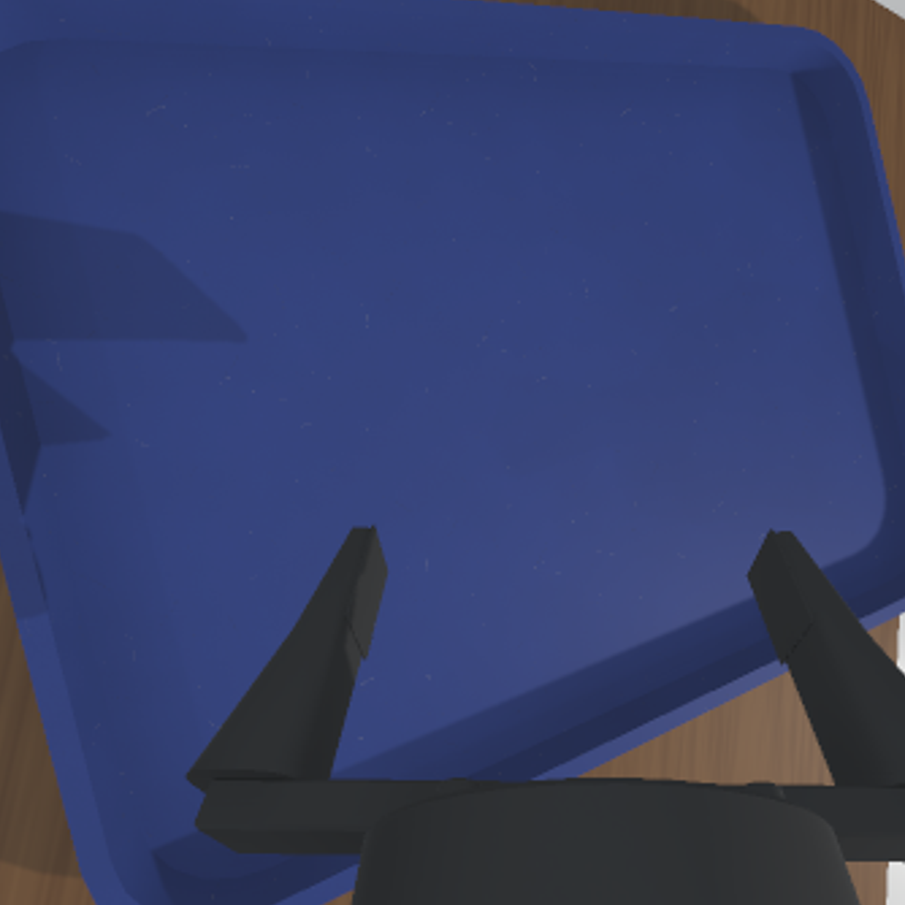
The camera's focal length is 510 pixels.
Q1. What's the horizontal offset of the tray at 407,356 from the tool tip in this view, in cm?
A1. That's 4.6 cm left.

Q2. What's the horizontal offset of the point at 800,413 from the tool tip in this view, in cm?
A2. That's 10.3 cm right.

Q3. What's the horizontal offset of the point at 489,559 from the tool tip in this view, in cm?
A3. That's 2.1 cm left.

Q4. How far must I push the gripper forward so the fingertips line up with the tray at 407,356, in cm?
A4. Close to 6.8 cm.

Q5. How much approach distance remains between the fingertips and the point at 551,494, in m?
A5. It's 0.049 m.

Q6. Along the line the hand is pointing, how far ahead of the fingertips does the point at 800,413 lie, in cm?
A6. Something like 9.9 cm.

